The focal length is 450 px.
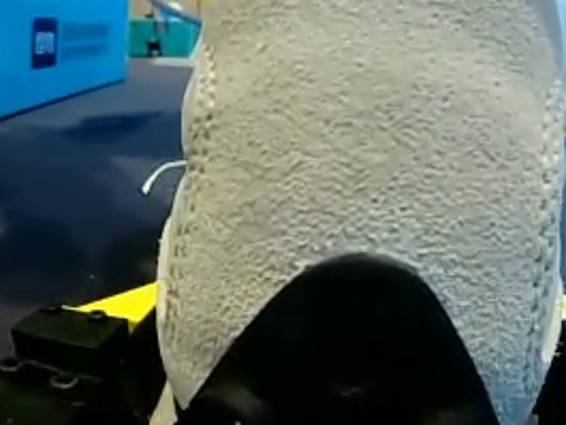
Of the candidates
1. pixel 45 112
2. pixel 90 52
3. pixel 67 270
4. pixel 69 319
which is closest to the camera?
pixel 69 319

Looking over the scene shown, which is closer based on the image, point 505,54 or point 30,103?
point 505,54

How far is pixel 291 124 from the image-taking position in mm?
66

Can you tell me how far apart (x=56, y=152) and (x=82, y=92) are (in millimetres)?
274

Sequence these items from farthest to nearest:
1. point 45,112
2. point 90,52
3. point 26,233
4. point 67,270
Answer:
point 90,52, point 45,112, point 26,233, point 67,270

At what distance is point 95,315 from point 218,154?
0.05m

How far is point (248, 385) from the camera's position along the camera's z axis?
6.4 cm

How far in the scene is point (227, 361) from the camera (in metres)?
0.07

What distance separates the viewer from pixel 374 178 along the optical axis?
6.4 centimetres

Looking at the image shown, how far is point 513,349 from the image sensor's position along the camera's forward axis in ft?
0.21

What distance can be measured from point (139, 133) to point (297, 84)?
0.36 meters

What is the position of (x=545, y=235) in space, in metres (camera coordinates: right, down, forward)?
(0.041, 0.005, 0.063)

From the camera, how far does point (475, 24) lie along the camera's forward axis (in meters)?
0.06

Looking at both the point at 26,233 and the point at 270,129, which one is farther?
the point at 26,233

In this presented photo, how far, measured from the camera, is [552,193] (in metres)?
0.06

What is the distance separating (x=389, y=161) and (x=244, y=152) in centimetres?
2.2

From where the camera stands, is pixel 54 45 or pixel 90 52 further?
pixel 90 52

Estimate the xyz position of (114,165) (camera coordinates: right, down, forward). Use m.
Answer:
(-0.120, -0.029, 0.305)

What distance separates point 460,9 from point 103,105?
0.50 m

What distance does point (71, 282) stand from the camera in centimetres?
16.9

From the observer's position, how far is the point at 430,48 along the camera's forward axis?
6.2 centimetres

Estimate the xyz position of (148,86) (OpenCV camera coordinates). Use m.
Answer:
(-0.208, -0.182, 0.647)

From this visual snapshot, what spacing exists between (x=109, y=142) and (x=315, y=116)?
33.3 cm
